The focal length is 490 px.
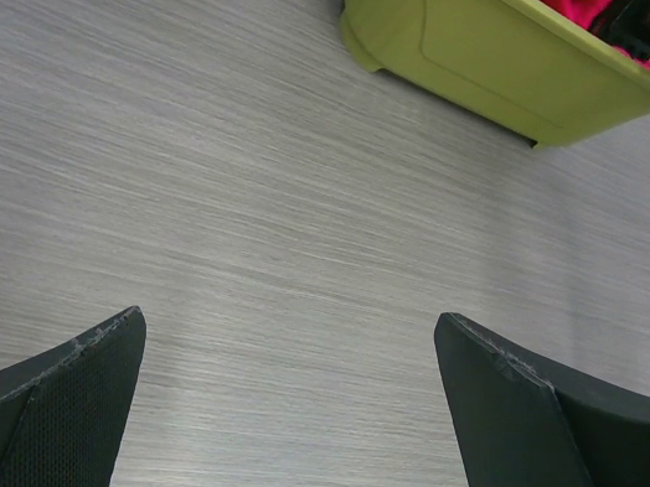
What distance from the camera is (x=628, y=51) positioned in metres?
0.49

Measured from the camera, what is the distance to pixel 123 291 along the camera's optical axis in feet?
1.15

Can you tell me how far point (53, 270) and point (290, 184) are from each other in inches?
8.10

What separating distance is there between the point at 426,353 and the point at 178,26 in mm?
373

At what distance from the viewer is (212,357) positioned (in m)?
0.37

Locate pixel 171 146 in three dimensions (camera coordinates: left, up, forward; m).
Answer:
(0.126, 0.079, 0.396)

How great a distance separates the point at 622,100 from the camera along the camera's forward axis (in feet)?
1.63

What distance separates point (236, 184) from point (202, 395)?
0.574ft

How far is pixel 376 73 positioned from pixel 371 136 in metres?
0.08

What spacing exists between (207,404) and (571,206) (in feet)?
1.66

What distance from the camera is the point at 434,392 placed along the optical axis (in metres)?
0.46

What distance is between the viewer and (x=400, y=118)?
1.717 ft

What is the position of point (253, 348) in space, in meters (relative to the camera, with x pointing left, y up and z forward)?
(0.057, -0.084, 0.385)

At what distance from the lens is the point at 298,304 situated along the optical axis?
16.27 inches

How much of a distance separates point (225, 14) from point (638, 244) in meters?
0.60

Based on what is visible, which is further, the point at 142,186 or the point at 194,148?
the point at 194,148

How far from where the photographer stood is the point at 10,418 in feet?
0.24

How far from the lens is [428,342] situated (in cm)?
46.7

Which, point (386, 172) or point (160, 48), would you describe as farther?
point (386, 172)

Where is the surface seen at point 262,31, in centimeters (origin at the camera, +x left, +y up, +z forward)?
(6.0, 20.3, 46.8)

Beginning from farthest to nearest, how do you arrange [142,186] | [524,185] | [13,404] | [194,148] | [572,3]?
[524,185]
[572,3]
[194,148]
[142,186]
[13,404]

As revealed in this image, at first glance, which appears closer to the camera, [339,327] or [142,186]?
[142,186]

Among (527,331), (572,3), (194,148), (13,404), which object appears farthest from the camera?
(527,331)
